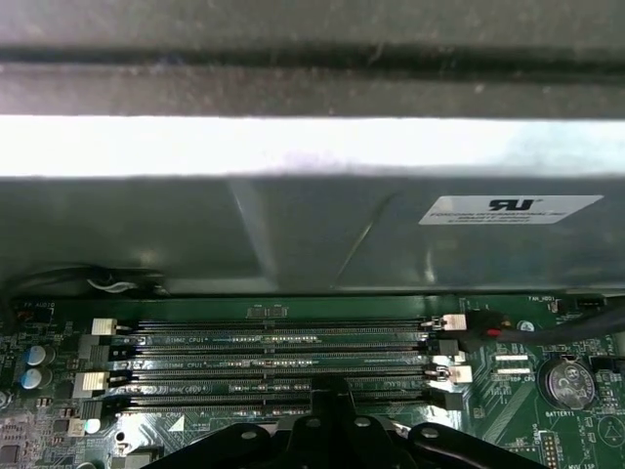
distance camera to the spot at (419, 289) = 17.3 centimetres
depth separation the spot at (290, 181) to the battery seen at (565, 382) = 13.4 centimetres
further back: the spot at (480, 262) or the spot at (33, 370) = the spot at (33, 370)
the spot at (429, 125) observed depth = 3.2 centimetres
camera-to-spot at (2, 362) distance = 16.2 centimetres
